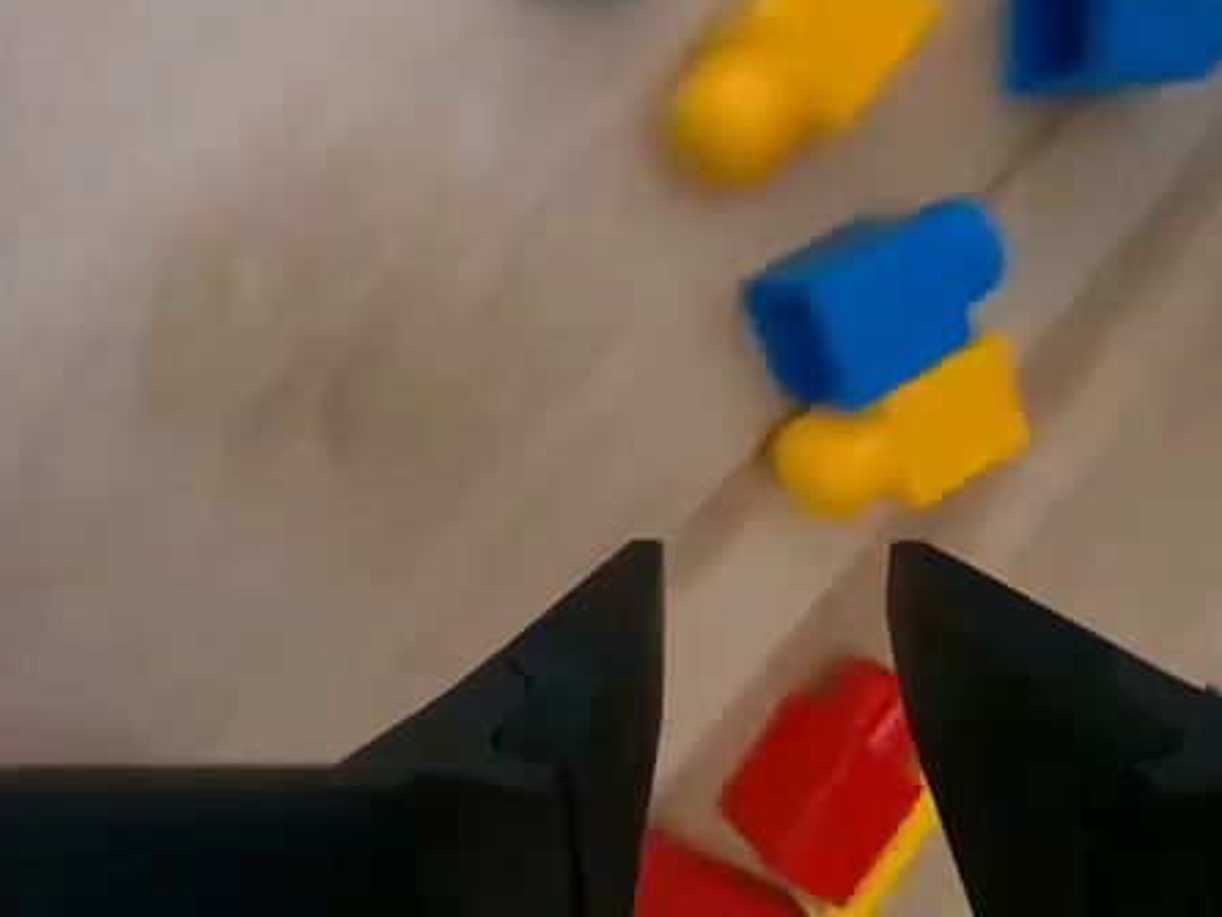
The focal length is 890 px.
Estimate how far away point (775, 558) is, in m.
0.241
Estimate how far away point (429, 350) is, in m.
0.191
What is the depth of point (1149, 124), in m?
0.265
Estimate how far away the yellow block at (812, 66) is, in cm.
18.3
